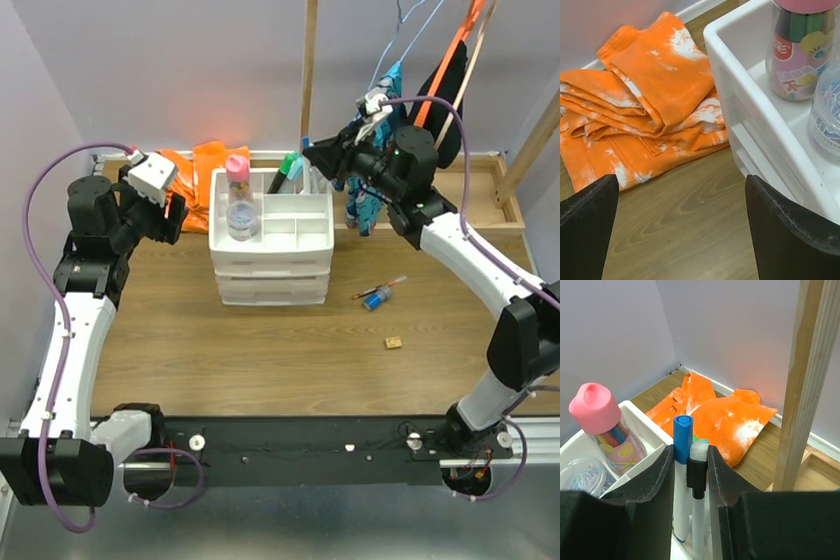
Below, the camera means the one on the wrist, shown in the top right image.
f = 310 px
Q: Gripper tips nearest to the folded orange cloth near (636, 106) or the pink-capped jar near (807, 20)?
A: The pink-capped jar is nearest.
